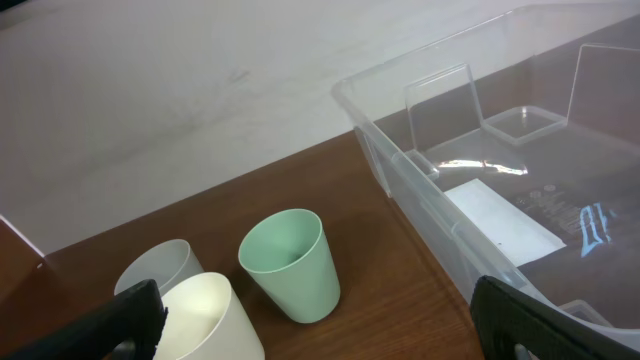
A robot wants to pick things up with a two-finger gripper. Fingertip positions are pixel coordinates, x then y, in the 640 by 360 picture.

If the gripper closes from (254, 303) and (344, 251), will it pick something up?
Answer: Yes

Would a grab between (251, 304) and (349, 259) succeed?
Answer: Yes

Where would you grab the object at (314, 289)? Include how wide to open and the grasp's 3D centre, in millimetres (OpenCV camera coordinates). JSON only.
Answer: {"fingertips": [[260, 313], [350, 251]], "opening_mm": 88, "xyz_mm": [-11, 82, 265]}

